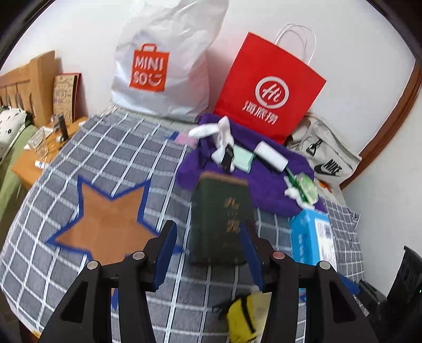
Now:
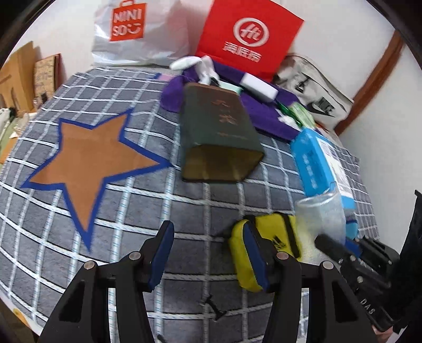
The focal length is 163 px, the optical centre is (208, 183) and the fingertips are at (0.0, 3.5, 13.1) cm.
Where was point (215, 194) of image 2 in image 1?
[215, 275]
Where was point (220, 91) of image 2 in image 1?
[232, 184]
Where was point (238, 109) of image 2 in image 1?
[245, 205]
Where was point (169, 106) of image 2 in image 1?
[183, 184]
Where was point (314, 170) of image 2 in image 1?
[304, 251]
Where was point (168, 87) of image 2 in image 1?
[183, 164]
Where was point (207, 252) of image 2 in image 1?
[203, 318]
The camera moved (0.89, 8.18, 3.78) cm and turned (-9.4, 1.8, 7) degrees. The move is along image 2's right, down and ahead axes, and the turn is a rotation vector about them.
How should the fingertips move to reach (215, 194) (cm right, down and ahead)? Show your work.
Same point in image 1: (215, 275)
Lens distortion: too large to triangulate
Depth ≈ 18.2 cm
Right of the camera = (x - centre x) × depth / focal length = (215 - 208) × 18.2 / 163 = 0.8 cm
Down from the camera = (y - centre y) × depth / focal length = (194 - 183) × 18.2 / 163 = 1.2 cm
From the fingertips = (right, down, depth) - fingertips = (0.8, 1.2, 18.2) - (0.0, 3.5, 13.1) = (0.8, -2.3, 5.1) cm
If I closed now, would that point be between the fingertips? no
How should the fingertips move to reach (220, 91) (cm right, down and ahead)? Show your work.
Same point in image 1: (232, 184)
Lens distortion: too large to triangulate
Depth ≈ 19.1 cm
Right of the camera ≈ 1.6 cm
Down from the camera ≈ -12.3 cm
From the fingertips = (right, down, depth) - fingertips = (1.6, -12.3, 19.1) - (0.0, 3.5, 13.1) = (1.6, -15.8, 6.0) cm
If I closed now, would that point be between the fingertips? no
